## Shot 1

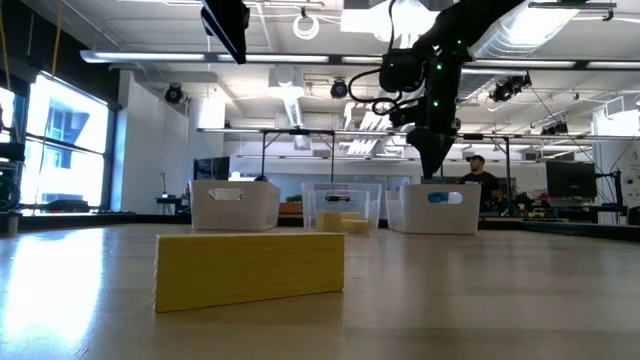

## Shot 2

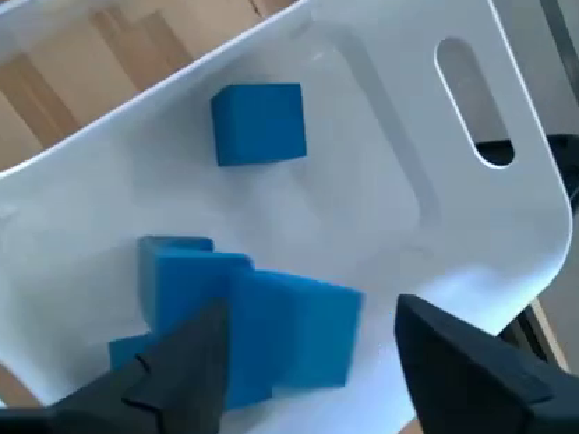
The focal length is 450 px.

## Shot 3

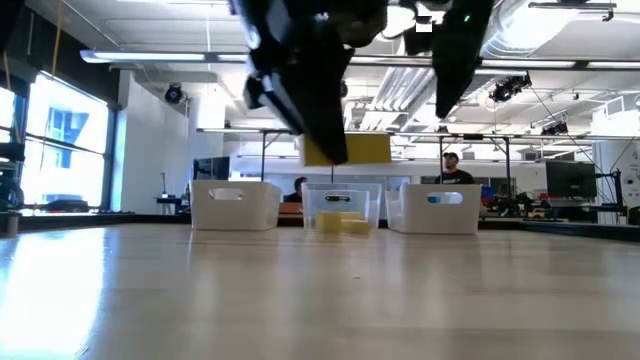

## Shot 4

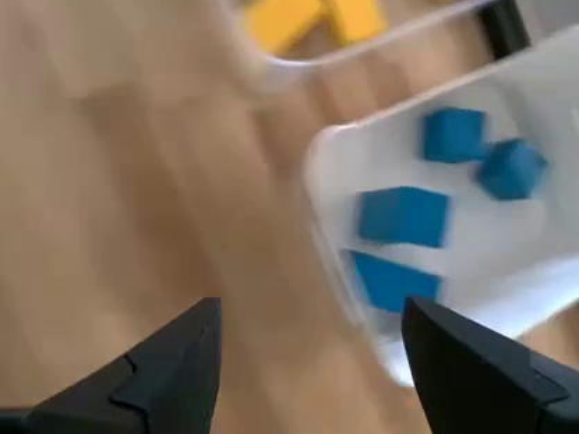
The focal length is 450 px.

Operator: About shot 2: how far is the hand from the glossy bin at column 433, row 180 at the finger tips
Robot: roughly 145mm
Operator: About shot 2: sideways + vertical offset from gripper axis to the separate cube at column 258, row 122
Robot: 17mm to the left, then 36mm up
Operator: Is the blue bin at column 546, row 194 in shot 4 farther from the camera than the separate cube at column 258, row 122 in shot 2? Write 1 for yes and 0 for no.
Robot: 1
